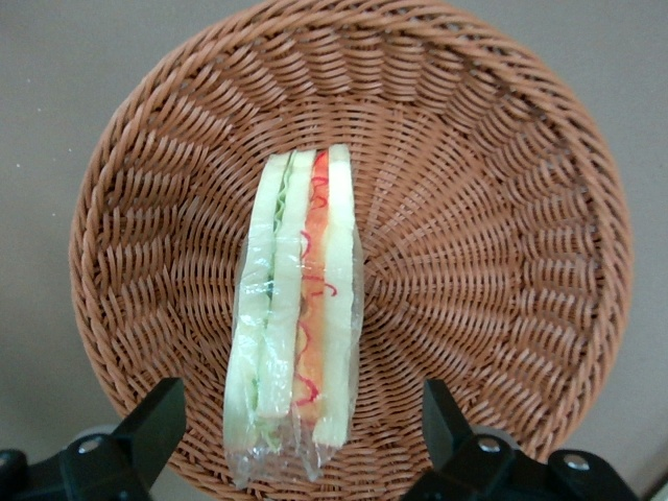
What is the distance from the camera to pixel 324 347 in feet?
0.512

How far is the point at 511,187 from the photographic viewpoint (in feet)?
0.770

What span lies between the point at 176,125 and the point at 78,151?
0.092m

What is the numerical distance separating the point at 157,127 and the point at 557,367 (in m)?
0.252

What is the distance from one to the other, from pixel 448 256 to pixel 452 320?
1.64 inches

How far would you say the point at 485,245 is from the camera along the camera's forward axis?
0.801 ft

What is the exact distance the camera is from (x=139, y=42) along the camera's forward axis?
24.2cm

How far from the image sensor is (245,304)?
162mm

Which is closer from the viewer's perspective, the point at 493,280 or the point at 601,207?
the point at 601,207

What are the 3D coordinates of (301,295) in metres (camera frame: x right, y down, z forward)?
(-0.014, 0.016, 0.161)

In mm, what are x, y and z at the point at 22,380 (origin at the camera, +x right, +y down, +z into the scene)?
(-224, 89, 287)

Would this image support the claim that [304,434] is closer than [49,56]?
Yes

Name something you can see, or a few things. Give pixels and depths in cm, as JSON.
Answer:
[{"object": "basket", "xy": [501, 262], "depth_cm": 24.8}, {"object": "sandwich", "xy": [297, 303], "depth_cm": 15.9}]

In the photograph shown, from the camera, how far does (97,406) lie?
0.949 feet

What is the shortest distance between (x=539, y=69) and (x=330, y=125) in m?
0.110

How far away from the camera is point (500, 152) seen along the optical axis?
0.745 ft

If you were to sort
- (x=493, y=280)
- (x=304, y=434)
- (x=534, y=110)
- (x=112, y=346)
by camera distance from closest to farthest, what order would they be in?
(x=304, y=434), (x=534, y=110), (x=112, y=346), (x=493, y=280)

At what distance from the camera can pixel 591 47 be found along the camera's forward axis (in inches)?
9.29
